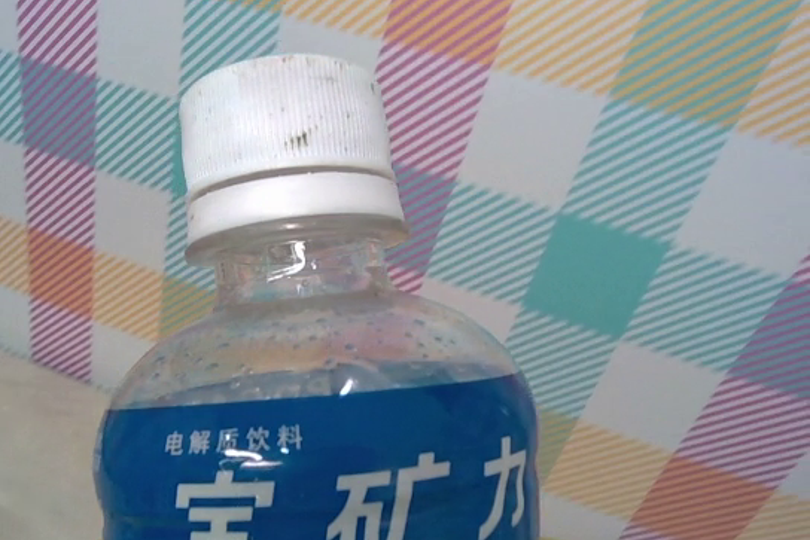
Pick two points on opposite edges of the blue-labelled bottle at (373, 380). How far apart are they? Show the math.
True size ≈ 5.1 cm
Edge pixels: (125, 380), (523, 380)
Apparent size = 523 − 125 = 398 px
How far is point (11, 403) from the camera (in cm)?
63.7
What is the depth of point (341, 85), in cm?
8.1
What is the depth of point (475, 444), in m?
0.064
